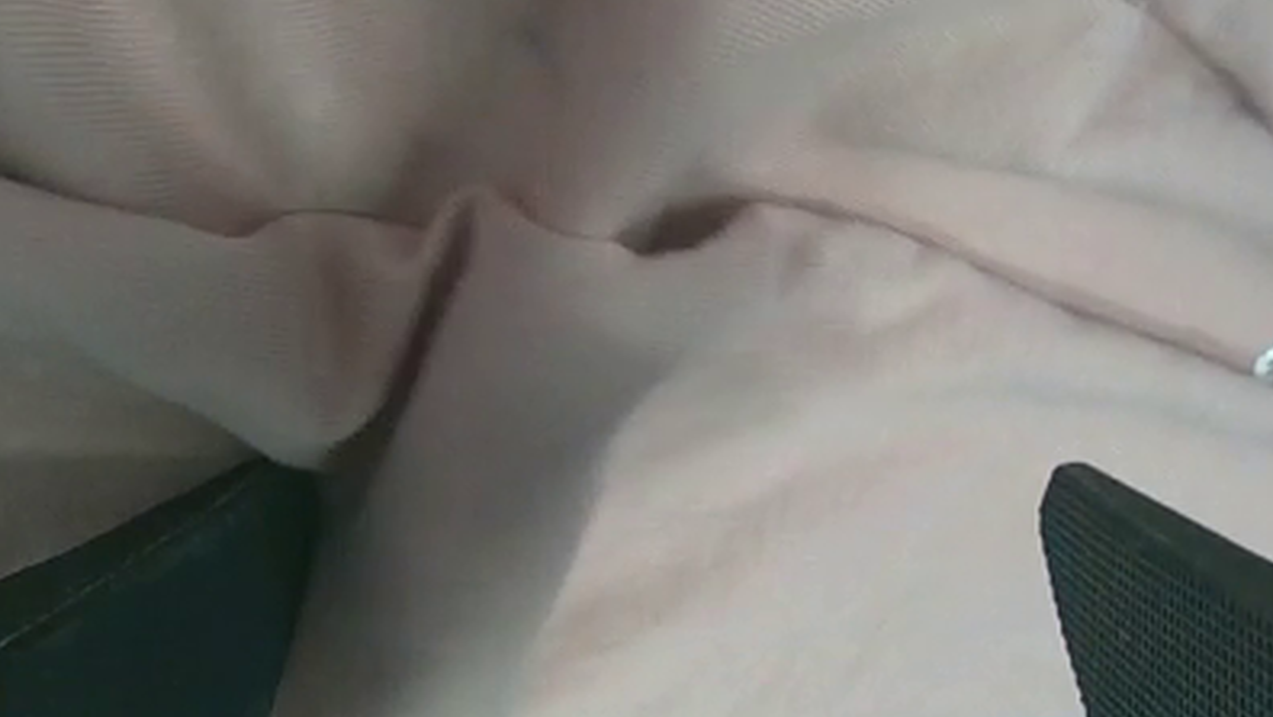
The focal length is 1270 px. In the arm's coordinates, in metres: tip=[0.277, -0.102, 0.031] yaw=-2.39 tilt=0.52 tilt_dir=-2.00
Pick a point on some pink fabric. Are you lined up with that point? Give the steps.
Pink fabric: pixel (811, 36)
Going straight down, the gripper lands at: (621, 428)
Error right in the image ≈ 0.026 m
Error up in the image ≈ 0.045 m
Image right, in the arm's axes = (cos(yaw), sin(yaw)) = (cos(-2.39), sin(-2.39)) = (-0.731, -0.683)
Image up, in the arm's axes = (-sin(yaw), cos(yaw)) = (0.683, -0.731)
Move = error right · image right + error up · image up = 0.026 · (-0.731, -0.683) + 0.045 · (0.683, -0.731) = (0.012, -0.051) m
Goal = tip + move = (0.277, -0.102) + (0.012, -0.051) = (0.289, -0.153) m
Distance to move = √(0.012² + (-0.051)²) = 0.052 m
Lined up (within 0.02 m)? 0.052 ≥ 0.02, so no
